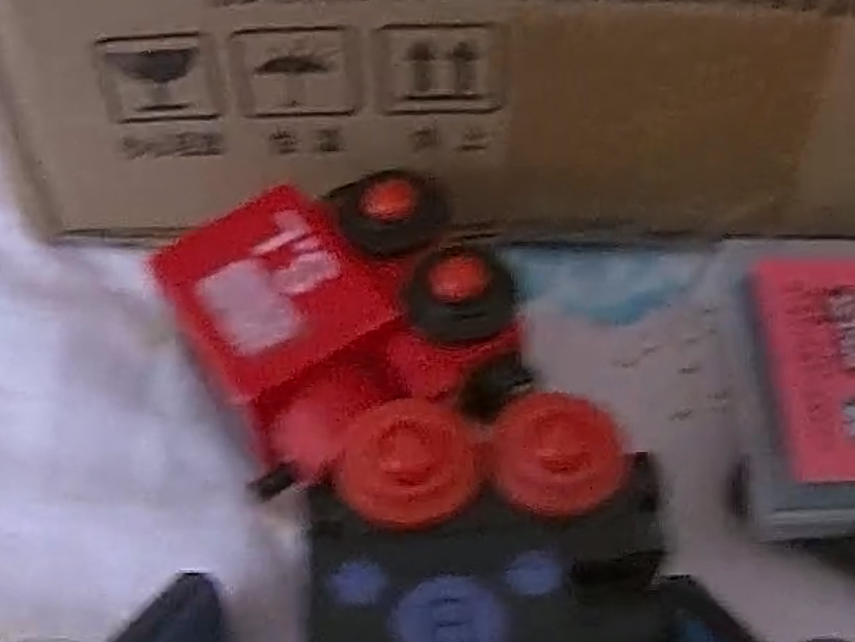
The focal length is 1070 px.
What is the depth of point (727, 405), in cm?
18.6
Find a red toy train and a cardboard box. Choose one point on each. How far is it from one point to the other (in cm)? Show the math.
Red toy train: at (336, 307), depth ≈ 16.4 cm
Cardboard box: at (192, 9), depth ≈ 16.3 cm
Offset in the image plane ≈ 5.3 cm
Depth offset = 16.4 - 16.3 = 0.1 cm
Straight-line distance = √(offset in the image plane² + depth offset²) = √(5.3² + 0.1²) = 5.3 cm
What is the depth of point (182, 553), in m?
0.168
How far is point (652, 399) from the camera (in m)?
0.187
